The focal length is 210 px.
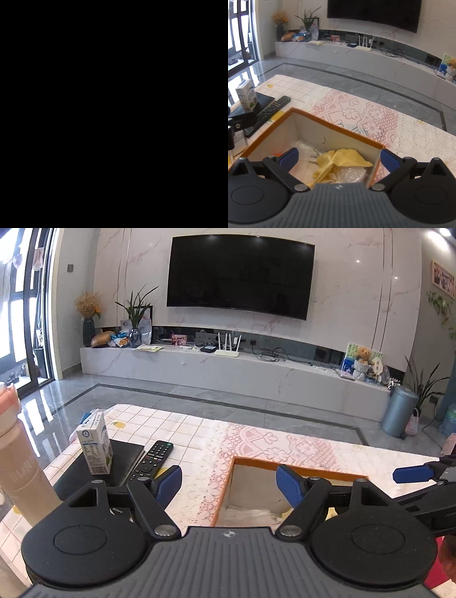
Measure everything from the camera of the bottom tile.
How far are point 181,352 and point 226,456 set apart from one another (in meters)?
1.40

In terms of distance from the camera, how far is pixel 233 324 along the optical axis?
1.73m

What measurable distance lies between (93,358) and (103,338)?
9.81 inches

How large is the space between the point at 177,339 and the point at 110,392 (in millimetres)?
782

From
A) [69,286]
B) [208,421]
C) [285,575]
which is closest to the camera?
[285,575]

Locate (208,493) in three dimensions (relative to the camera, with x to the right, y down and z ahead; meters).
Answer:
(-0.038, 0.139, 0.378)

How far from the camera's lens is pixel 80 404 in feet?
4.66

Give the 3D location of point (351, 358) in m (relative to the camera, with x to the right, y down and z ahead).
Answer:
(1.086, -0.535, 1.613)

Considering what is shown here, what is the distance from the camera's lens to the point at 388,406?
4.801 feet

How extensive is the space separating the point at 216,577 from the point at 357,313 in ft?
6.61

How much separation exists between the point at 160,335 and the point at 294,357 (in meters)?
1.29

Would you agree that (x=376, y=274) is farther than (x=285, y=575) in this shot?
Yes

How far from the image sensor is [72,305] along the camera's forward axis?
5.279ft

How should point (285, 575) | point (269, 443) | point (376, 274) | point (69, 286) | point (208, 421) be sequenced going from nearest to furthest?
point (285, 575) → point (269, 443) → point (208, 421) → point (376, 274) → point (69, 286)

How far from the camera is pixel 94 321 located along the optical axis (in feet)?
6.21

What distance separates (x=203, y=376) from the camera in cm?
173.4

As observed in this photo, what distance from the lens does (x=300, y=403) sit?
1.68 m

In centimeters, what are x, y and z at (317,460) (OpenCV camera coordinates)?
(21.7, 10.2, 48.4)

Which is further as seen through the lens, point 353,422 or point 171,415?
point 353,422

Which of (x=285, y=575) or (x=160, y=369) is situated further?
(x=160, y=369)

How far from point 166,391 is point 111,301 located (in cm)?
128.9

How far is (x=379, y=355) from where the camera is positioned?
154.0cm

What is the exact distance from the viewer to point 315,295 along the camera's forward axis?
4.745 feet
